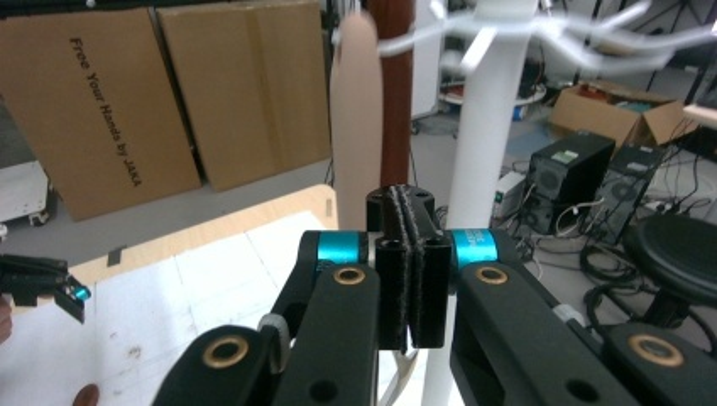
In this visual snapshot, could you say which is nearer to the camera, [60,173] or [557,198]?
[557,198]

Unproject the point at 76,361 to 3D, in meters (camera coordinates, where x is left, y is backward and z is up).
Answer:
(0.374, -0.484, -0.211)

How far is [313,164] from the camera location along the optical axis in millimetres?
2242

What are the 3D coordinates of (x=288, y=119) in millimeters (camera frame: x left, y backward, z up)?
(392, -2046, 460)

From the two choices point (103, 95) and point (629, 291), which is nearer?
point (629, 291)

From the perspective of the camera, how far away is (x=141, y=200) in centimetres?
191.1

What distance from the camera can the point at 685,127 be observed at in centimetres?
207.2

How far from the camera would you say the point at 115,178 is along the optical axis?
1.799 meters

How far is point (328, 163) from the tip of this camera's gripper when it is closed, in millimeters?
2195

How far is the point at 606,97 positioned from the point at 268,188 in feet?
7.275

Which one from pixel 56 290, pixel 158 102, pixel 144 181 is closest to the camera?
pixel 56 290

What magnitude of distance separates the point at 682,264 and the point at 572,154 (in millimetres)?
751

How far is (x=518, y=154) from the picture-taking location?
7.501 feet

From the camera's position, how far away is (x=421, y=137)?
8.386ft

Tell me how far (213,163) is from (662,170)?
8.118 feet

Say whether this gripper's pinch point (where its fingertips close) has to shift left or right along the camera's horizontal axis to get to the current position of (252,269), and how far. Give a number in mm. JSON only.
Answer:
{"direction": "left", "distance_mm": 186}

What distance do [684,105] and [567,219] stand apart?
142.2 centimetres

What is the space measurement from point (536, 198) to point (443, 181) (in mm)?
572

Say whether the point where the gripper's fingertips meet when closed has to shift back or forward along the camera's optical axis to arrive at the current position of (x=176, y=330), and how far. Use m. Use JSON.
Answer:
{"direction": "forward", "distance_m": 0.406}

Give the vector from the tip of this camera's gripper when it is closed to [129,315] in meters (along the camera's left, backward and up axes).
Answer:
(0.351, -0.432, -0.163)

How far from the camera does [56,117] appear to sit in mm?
1563

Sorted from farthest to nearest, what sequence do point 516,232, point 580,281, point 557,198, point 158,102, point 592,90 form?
1. point 592,90
2. point 158,102
3. point 516,232
4. point 557,198
5. point 580,281

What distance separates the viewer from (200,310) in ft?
1.795

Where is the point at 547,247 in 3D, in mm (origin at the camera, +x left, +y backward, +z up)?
(-817, -1589, -199)

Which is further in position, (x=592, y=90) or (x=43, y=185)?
(x=592, y=90)

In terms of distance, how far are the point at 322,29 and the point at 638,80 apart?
2.230m

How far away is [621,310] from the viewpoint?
125.8 cm
